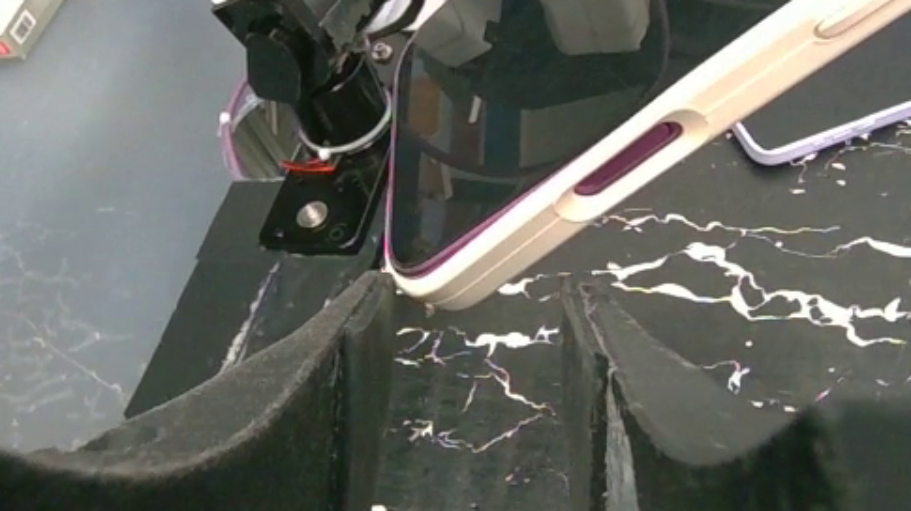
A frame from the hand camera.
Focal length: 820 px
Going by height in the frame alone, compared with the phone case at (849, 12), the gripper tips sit lower.
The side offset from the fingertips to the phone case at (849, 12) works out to 4.9 cm to the right.
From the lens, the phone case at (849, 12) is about 10.1 cm away.
